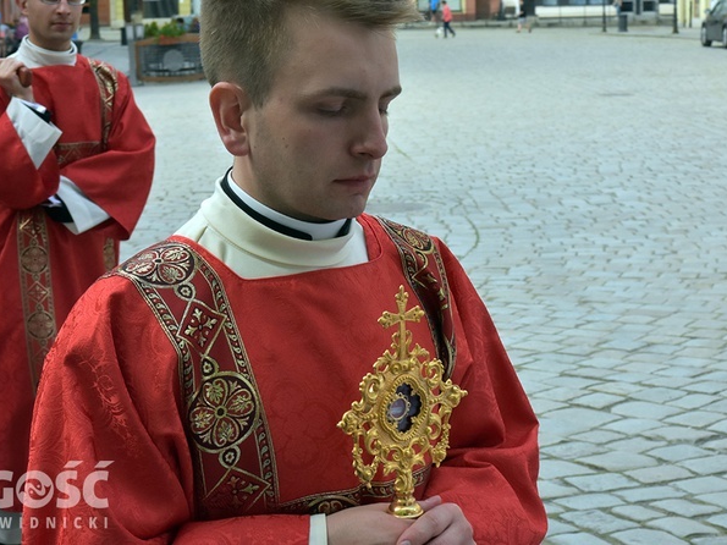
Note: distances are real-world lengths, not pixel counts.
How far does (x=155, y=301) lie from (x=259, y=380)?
0.62ft

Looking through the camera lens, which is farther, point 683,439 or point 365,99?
point 683,439

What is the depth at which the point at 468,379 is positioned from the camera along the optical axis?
2259 mm

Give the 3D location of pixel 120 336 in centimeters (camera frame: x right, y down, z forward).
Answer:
(-35, 9, 197)

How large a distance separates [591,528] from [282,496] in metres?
2.89

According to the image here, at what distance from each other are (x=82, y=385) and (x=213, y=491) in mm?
246

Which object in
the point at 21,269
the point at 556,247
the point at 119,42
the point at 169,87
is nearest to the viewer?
the point at 21,269

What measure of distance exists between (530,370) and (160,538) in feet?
16.1

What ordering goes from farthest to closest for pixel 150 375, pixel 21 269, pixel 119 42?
pixel 119 42 → pixel 21 269 → pixel 150 375

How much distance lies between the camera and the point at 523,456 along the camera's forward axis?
2292 mm

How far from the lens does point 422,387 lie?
1999 millimetres

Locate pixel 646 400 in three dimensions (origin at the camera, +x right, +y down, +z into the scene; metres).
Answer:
(1.26, 0.57, 6.13)

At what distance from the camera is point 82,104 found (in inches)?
179

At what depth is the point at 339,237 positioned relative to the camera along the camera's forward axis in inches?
82.9

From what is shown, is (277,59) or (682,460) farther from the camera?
(682,460)

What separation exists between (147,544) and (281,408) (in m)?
0.27

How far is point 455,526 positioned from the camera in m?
2.01

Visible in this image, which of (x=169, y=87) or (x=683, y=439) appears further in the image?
(x=169, y=87)

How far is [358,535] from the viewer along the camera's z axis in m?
1.96

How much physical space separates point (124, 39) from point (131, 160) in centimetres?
3901

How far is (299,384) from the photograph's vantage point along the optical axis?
6.63 feet

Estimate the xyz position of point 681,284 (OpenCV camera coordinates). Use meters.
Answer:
(1.93, 0.07, 8.38)

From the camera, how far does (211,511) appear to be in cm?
201
